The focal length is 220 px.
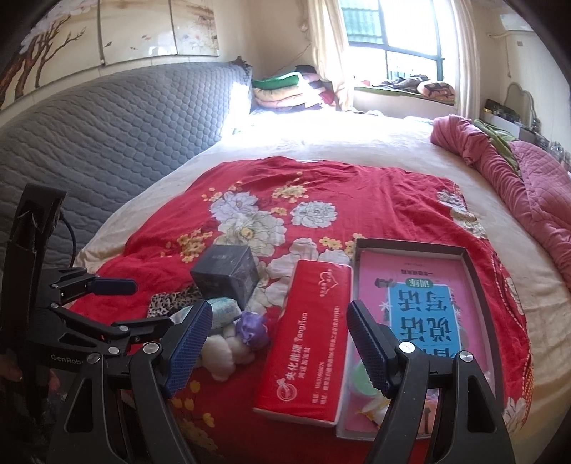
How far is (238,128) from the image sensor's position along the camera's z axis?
1.339 metres

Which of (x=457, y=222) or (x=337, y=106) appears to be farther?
(x=337, y=106)

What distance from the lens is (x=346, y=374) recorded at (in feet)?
0.556

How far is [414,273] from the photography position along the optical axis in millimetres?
318

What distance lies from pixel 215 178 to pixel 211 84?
0.950 m

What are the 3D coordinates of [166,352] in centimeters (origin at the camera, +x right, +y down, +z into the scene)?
(-4.6, 4.3, 7.2)

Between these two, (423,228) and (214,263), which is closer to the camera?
(214,263)

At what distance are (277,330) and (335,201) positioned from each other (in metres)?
0.392

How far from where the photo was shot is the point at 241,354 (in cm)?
23.8

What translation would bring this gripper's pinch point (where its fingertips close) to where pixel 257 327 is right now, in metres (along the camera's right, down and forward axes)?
(-0.030, 0.064, 0.127)

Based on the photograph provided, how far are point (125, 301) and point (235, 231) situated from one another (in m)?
0.279

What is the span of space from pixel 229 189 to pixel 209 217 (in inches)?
5.23

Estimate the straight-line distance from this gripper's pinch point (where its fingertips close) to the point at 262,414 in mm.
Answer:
110

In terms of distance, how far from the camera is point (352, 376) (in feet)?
0.642

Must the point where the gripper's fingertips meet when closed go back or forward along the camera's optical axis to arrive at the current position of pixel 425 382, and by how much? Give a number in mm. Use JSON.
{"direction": "back", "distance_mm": 76}

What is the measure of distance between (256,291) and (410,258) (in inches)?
10.70

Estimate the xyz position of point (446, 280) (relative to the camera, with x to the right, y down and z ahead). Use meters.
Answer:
(0.280, 0.060, 0.295)

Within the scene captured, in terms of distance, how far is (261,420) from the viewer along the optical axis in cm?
19.4

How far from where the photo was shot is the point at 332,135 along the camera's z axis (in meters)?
0.991

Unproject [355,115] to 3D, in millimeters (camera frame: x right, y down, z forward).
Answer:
(564, -977, 1395)

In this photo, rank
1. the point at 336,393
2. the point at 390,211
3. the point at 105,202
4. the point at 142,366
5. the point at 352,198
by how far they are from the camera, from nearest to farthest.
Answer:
the point at 142,366
the point at 336,393
the point at 390,211
the point at 352,198
the point at 105,202

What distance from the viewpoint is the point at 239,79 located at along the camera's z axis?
1.383m

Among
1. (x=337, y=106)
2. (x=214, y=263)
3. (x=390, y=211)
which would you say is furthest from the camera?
(x=337, y=106)

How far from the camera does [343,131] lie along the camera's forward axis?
1.029 meters

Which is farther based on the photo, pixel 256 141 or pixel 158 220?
pixel 256 141

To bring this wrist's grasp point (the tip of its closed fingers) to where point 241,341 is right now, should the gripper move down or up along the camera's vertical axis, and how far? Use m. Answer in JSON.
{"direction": "down", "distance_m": 0.078}

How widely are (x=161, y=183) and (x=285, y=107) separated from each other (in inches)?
54.57
